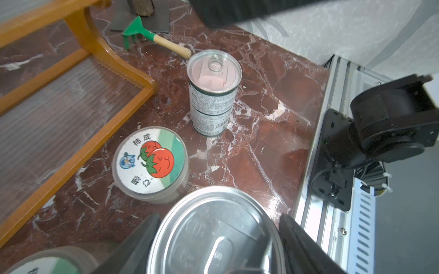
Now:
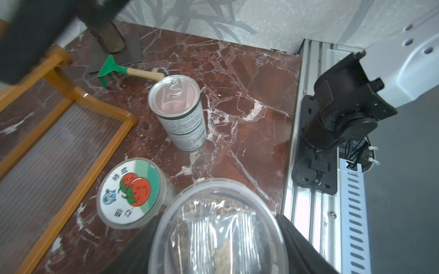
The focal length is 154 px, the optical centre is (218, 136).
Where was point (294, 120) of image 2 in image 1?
[315, 130]
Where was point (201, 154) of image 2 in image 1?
[218, 142]
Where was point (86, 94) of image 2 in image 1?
[108, 49]
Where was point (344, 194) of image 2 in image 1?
[355, 213]
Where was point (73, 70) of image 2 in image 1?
[93, 22]
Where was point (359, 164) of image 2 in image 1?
[372, 187]
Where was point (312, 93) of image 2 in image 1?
[337, 108]
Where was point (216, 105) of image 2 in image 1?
[240, 96]
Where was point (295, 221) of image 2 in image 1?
[305, 228]
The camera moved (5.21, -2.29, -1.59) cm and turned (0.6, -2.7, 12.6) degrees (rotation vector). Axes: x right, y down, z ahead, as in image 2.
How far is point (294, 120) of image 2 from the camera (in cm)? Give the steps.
Same point in image 1: (315, 130)
Lens distortion: small
With the camera's turn undone = (315, 130) rotated by (-0.6, 2.7, -12.6) degrees = (322, 109)
Disparity in x = 322 - 294 = 28 px
Pixels from centre = 322 - 218 = 104 px
Depth = (focal length * move right - pixels from centre * move ahead) / disparity = (154 * 5.21 - 104 * (-1.59)) / 28 = (802.34 - (-165.36)) / 28 = 967.7 / 28 = 34.6 cm
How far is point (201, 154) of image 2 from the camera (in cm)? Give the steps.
Same point in image 1: (218, 142)
Lens distortion: small
With the camera's turn undone = (218, 142) rotated by (-0.6, 2.7, -12.6) degrees = (227, 143)
Disparity in x = 227 - 201 = 26 px
Pixels from centre = 227 - 218 = 9 px
Depth = (focal length * move right - pixels from centre * move ahead) / disparity = (154 * 5.21 - 9 * (-1.59)) / 26 = (802.34 - (-14.31)) / 26 = 816.65 / 26 = 31.4 cm
